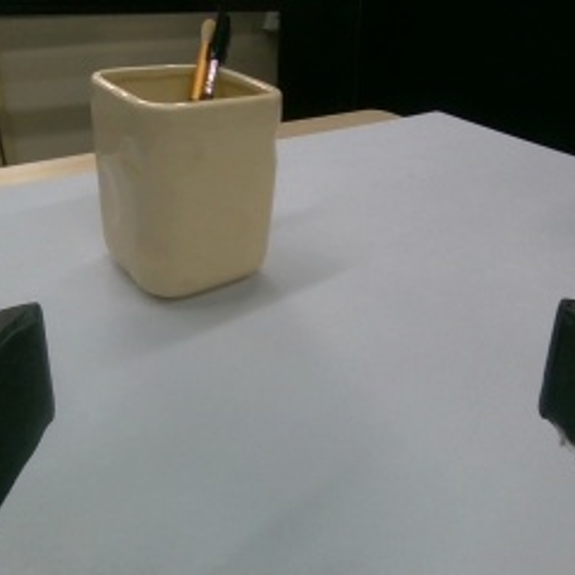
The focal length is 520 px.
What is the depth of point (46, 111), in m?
1.437
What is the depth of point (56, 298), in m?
0.288
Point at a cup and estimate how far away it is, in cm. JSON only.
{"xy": [185, 152], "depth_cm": 24.0}
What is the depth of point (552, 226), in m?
0.407
